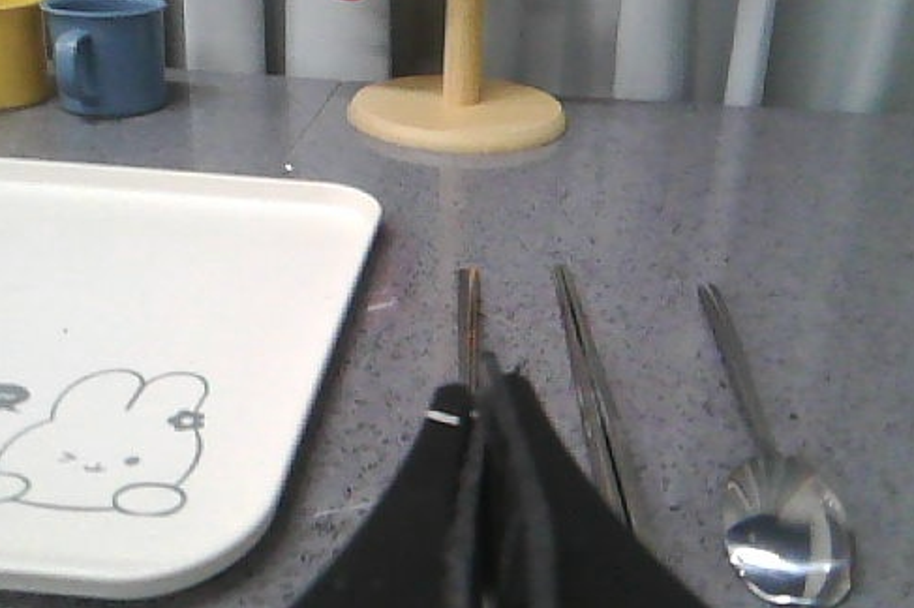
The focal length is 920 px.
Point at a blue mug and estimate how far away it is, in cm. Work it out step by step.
Position in the image: (109, 53)
Edge pixels: (55, 55), (164, 55)
Span in the image = 164 - 55 = 109 px
Actual span ≈ 6.6 cm
Depth = focal length · actual span / span in the image = 920 · 6.6 / 109 = 55.7 cm
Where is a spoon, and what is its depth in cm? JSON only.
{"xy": [789, 541], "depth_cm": 26.5}
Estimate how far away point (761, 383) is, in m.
0.345
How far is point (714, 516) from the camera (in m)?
0.276
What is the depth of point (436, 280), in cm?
40.9
